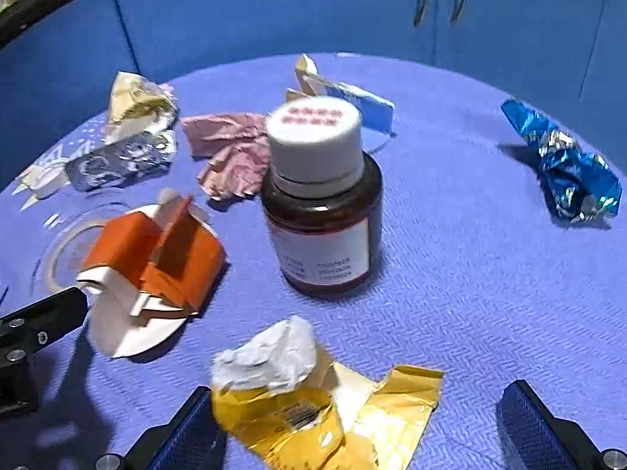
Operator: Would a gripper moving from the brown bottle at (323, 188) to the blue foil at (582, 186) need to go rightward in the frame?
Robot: yes
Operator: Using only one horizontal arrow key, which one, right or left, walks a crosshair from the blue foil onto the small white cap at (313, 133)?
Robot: left
